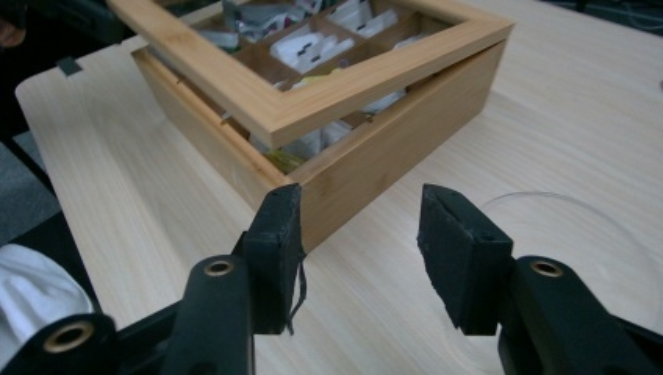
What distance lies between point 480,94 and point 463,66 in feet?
0.20

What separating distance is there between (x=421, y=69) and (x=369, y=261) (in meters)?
0.13

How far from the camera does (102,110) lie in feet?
1.23

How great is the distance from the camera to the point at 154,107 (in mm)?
371

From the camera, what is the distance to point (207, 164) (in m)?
0.31

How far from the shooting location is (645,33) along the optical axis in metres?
0.40

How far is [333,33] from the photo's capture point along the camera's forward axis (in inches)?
12.05

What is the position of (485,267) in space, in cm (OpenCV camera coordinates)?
(3.2, 1.7, 7.1)

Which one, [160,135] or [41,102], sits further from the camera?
[41,102]

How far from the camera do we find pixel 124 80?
1.338 ft

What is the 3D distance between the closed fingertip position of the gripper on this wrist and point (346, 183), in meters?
0.12

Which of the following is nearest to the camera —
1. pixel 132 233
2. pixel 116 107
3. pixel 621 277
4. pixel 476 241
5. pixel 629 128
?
pixel 476 241

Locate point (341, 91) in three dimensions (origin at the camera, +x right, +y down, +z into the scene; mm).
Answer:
(6, -54, 192)

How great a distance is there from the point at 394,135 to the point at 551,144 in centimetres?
16.3

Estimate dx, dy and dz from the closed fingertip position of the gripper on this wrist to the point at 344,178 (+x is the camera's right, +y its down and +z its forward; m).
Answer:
(0.000, -0.012, 0.109)

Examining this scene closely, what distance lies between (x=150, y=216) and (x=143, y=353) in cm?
24.5

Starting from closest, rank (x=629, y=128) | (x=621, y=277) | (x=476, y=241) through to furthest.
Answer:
1. (x=476, y=241)
2. (x=621, y=277)
3. (x=629, y=128)

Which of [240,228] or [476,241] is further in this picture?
[240,228]

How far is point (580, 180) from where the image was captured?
271 millimetres

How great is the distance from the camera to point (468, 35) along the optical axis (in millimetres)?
252

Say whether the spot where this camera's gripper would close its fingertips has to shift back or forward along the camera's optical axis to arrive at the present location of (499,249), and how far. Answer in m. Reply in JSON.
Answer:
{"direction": "back", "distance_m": 0.043}

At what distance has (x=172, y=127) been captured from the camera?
13.65 inches

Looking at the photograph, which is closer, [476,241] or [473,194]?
[476,241]

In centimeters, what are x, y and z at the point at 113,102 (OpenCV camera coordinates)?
(-24.6, -9.6, 38.1)

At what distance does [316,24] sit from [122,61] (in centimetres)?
28.2

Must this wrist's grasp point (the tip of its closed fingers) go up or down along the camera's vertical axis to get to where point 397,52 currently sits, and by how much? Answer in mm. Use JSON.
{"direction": "up", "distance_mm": 97}

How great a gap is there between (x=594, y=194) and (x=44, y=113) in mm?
546
